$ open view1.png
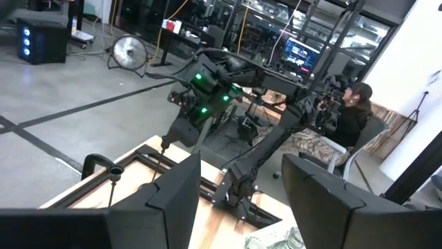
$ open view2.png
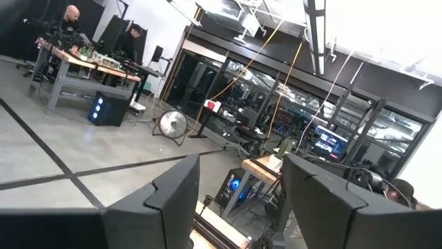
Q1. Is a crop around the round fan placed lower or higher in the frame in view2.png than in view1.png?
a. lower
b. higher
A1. a

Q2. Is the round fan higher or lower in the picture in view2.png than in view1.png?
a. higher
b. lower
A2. b

